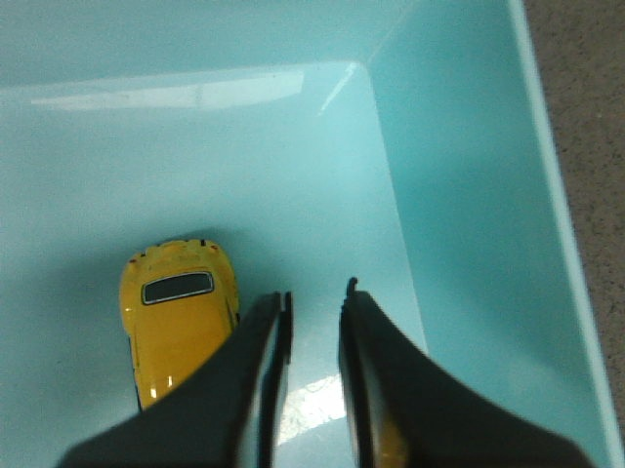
Tell me the distance from the viewpoint to point x=424, y=187.
(a) 228 mm
(b) 369 mm
a
Tell me the distance from the viewpoint to point x=425, y=319.
(a) 243 mm
(b) 153 mm
(c) 96 mm
a
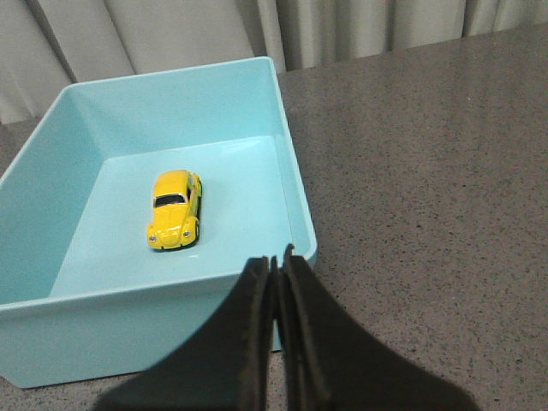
Tell me the distance from the viewpoint to point x=467, y=321.
(a) 146 mm
(b) 307 mm
b
Tell me the distance from the viewpoint to point x=315, y=78.
(a) 667 mm
(b) 440 mm
(c) 1532 mm
(d) 1010 mm
a
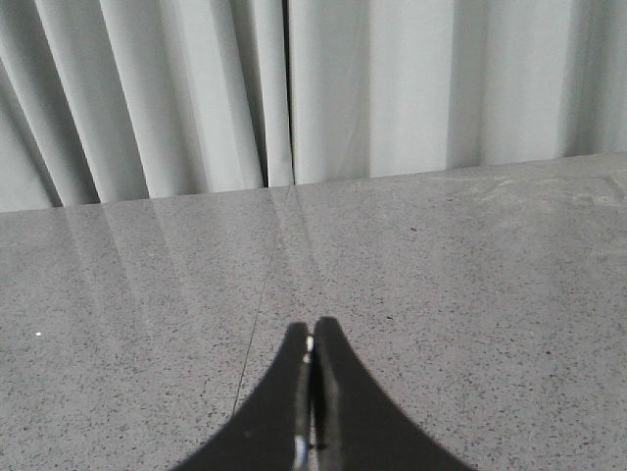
Tell me the distance from the viewpoint to point x=73, y=36.
(a) 707 mm
(b) 1500 mm
a
Tell me the distance from the viewpoint to point x=579, y=441.
(a) 299 mm
(b) 143 mm
(c) 68 mm
(d) 628 mm
a
